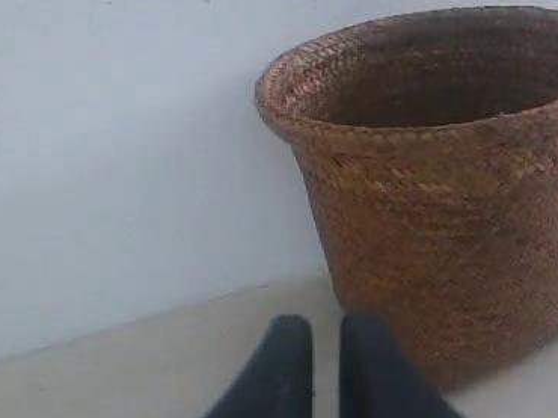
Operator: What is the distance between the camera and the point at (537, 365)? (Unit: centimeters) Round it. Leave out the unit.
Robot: 57
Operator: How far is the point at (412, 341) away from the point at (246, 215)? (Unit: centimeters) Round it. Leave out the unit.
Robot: 21
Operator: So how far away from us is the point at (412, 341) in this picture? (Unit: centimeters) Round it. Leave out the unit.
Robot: 55
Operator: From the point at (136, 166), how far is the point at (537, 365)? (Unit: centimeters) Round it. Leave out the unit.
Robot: 36
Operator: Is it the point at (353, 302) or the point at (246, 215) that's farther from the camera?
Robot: point at (246, 215)
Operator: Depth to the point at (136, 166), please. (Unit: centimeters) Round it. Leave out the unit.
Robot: 64
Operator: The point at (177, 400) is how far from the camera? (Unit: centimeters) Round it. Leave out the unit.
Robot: 60
